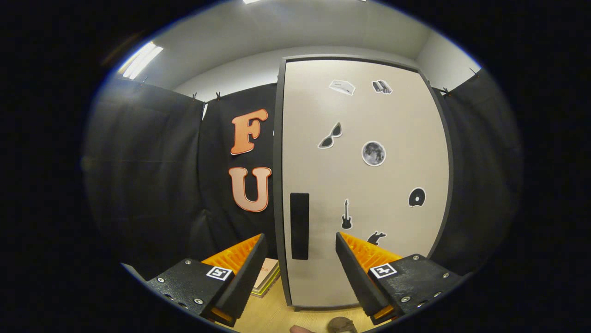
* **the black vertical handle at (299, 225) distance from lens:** 26.0 centimeters
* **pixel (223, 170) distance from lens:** 97.6 centimeters
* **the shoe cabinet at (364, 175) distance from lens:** 24.0 centimeters
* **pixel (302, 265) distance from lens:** 26.2 centimeters
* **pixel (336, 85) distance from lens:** 24.5 centimeters
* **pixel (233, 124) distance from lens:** 95.8 centimeters
